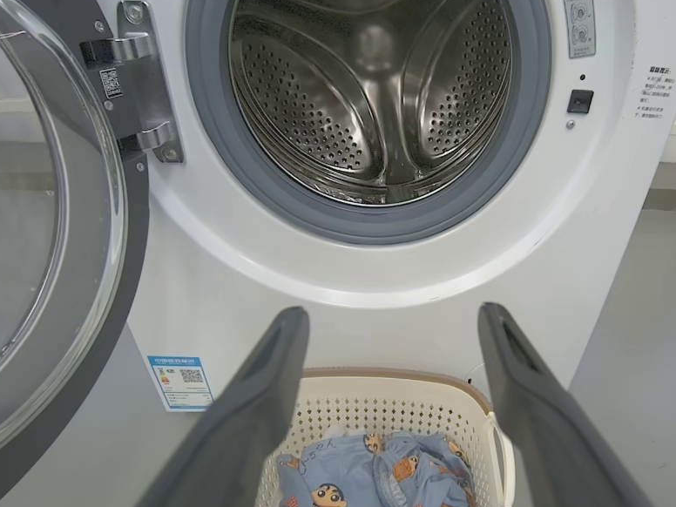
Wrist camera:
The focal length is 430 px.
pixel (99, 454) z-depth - 62.2 centimeters
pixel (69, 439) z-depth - 64.3 centimeters
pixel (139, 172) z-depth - 38.3 centimeters
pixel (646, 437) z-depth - 56.3 centimeters
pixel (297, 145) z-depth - 45.7 centimeters
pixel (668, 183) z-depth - 112.4 centimeters
